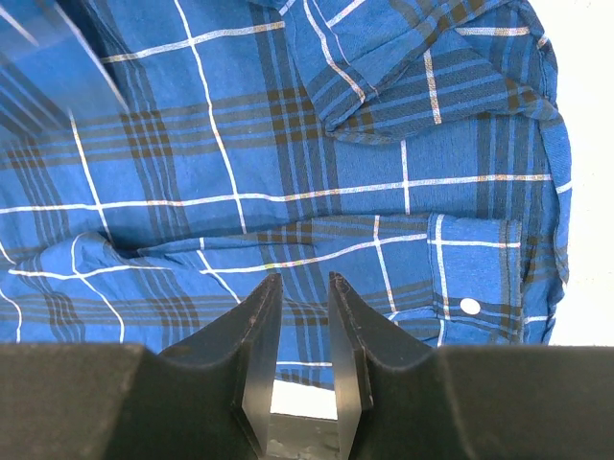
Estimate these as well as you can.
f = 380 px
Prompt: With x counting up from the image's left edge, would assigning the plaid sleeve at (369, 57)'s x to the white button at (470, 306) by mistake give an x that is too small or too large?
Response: too small

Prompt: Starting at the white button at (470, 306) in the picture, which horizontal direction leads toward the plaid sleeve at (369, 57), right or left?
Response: left

